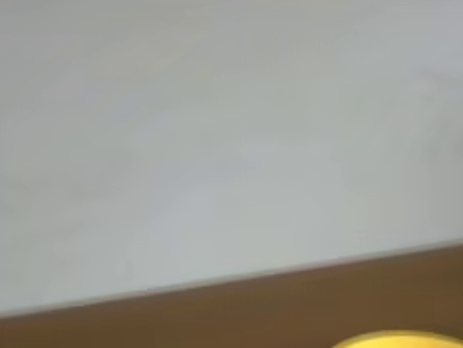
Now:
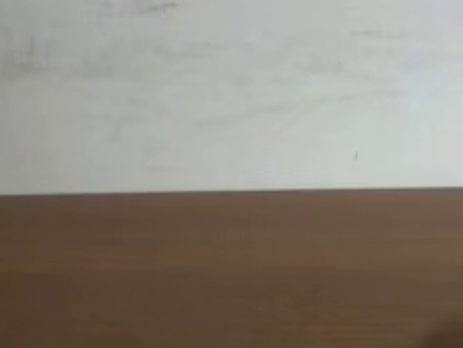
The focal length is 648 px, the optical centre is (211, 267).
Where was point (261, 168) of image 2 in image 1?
[43, 288]
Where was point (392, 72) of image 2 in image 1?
[150, 190]
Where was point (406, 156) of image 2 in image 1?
[175, 260]
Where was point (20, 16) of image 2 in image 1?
out of view
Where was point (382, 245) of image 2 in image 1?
out of view
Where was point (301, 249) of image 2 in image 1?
out of view
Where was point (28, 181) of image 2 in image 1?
out of view
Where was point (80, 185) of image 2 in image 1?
out of view
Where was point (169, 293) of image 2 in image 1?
out of view
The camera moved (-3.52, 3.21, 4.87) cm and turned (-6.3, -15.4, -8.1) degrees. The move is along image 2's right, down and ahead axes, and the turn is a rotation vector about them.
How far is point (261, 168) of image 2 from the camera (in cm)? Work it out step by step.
Match in image 1: (43, 288)
Lens distortion: small
Without the rotation = (43, 288) rotated by (6.3, 15.4, 8.1) degrees = (224, 206)
Disparity in y = 206 - 168 = 38 px
Pixels from centre = 206 - 267 = -61 px
Depth = (focal length * move down - pixels from centre * move ahead) / disparity = (648 * 3.21 - (-61) * 4.87) / 38 = (2080.08 - (-297.07)) / 38 = 2377.15 / 38 = 62.6 cm
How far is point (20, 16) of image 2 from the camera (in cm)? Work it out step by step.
Match in image 1: out of view, so can't triangulate
Depth by eye ≈ 54.7 cm
